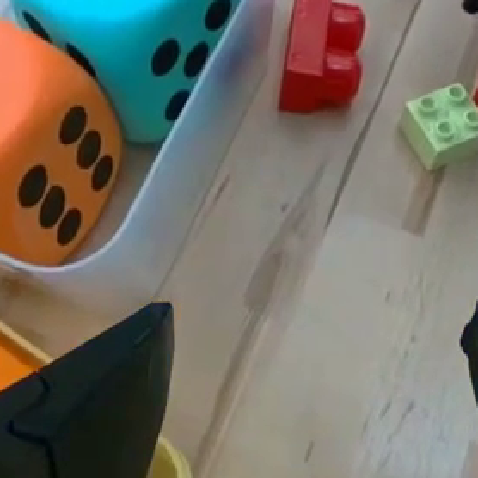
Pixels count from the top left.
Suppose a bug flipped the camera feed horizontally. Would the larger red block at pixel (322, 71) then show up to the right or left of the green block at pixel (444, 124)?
right
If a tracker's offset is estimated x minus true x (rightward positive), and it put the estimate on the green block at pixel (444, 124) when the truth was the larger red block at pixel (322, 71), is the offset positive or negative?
positive
